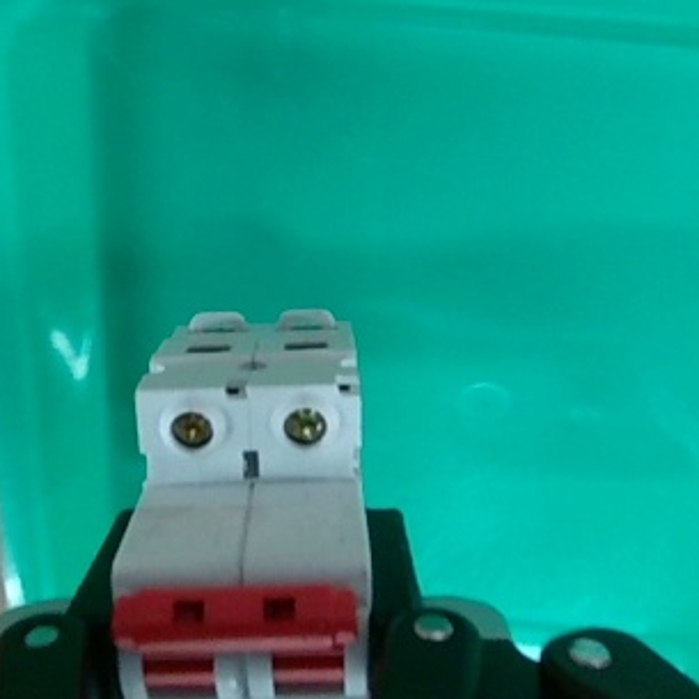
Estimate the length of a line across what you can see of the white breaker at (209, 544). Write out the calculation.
Real span ≈ 3.6 cm
Endpoints: (122, 544), (367, 544)
Span in the image = 367 − 122 = 245 px
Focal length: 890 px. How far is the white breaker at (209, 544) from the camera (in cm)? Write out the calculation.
Distance from the camera = focal length × real span / span in the image = 890 × 3.6 / 245 = 13.1 cm
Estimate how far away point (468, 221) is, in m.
0.233
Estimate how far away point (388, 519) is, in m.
0.153
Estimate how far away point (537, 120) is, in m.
0.220
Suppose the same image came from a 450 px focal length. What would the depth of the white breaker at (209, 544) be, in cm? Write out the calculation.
Distance from the camera = focal length × real span / span in the image = 450 × 3.6 / 245 = 6.6 cm
